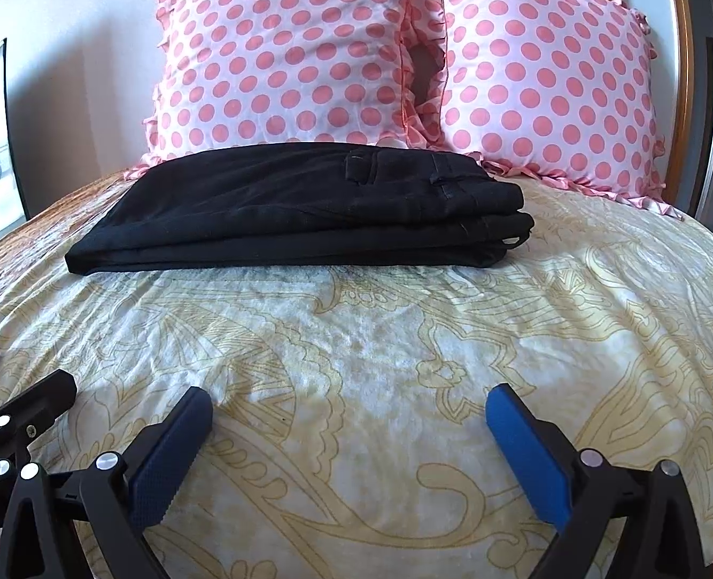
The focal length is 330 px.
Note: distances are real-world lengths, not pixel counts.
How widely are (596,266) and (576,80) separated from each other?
1.074 feet

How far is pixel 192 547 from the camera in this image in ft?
0.22

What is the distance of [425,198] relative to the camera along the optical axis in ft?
0.59

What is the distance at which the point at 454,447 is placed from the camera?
0.327 feet

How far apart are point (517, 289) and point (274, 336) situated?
13.8 centimetres

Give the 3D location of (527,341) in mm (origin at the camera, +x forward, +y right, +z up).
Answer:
(141, 82, -25)

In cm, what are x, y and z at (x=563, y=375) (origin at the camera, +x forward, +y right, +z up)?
(12.2, 9.2, -3.8)

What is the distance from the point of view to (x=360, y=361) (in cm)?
13.4

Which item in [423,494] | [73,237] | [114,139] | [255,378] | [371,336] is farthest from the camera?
[114,139]

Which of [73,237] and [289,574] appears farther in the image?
[73,237]

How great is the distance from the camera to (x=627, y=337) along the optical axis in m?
0.13

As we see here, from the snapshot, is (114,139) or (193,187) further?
(114,139)

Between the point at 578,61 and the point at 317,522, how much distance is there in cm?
56.0

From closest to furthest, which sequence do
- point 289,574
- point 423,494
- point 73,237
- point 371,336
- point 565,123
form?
point 289,574 < point 423,494 < point 371,336 < point 73,237 < point 565,123

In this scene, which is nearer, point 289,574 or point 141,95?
point 289,574

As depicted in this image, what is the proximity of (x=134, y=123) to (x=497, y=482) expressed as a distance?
85.4cm

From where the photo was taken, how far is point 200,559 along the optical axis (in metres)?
0.06

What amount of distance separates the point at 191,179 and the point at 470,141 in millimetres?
361

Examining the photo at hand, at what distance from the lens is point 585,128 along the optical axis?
33.8 cm

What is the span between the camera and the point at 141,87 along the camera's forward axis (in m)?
0.51

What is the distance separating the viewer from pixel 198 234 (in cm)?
17.5

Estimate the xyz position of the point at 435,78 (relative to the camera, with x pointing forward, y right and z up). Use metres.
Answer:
(0.443, 0.129, 0.343)

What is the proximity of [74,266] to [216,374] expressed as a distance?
0.602ft
